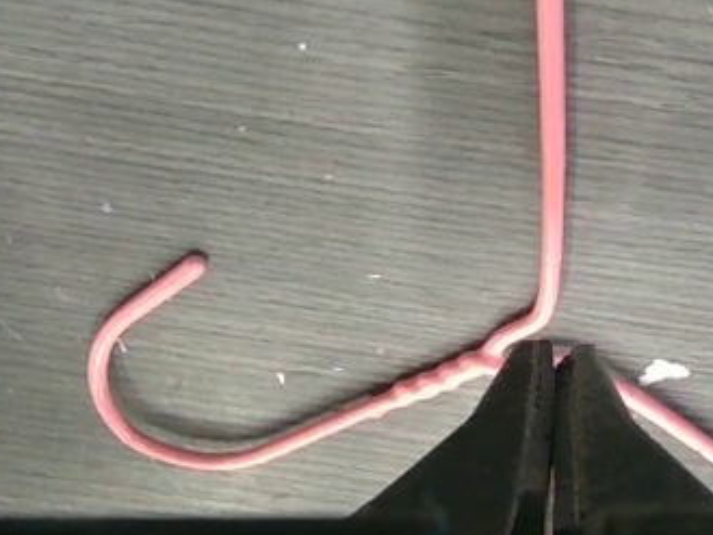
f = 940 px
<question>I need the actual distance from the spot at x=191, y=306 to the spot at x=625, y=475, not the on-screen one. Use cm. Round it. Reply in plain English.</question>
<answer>Taking depth into account, the spot at x=191, y=306 and the spot at x=625, y=475 are 14 centimeters apart.</answer>
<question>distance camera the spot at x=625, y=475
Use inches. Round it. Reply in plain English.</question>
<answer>The depth of the spot at x=625, y=475 is 3 inches.</answer>
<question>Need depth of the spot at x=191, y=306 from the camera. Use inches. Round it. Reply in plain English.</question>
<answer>The camera is separated from the spot at x=191, y=306 by 8 inches.</answer>
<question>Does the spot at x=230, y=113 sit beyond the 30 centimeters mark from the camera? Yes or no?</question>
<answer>no</answer>
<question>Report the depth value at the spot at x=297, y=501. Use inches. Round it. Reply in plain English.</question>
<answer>Looking through the camera, the spot at x=297, y=501 is about 9 inches away.</answer>
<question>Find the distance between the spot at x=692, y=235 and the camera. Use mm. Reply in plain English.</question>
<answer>The camera sees the spot at x=692, y=235 at a depth of 170 millimeters.</answer>
